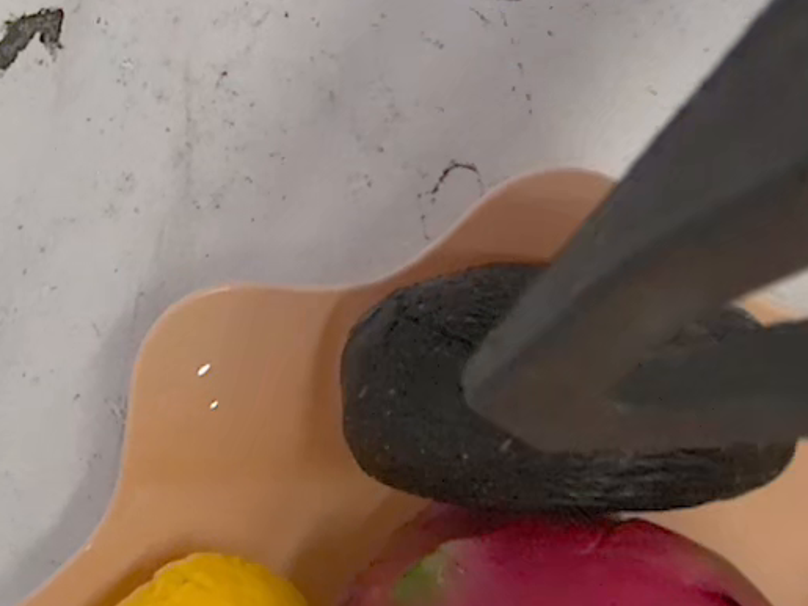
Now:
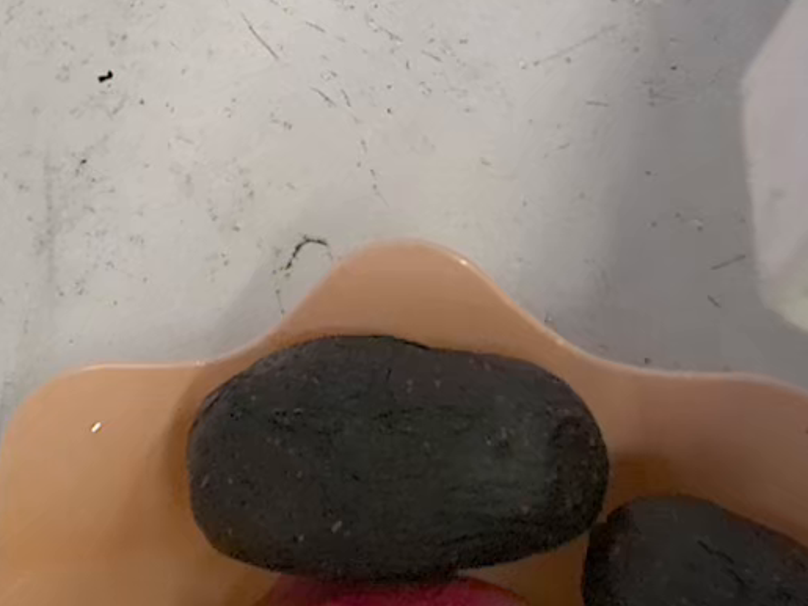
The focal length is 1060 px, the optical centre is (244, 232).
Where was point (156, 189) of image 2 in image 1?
[298, 104]
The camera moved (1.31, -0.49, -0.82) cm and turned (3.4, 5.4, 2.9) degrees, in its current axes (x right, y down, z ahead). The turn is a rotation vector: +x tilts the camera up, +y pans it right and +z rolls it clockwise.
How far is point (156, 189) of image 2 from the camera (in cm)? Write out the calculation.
Same point in image 1: (298, 104)
Lens distortion: small, but non-square pixels can throw off triangulation
Depth by eye ≈ 35.6 cm
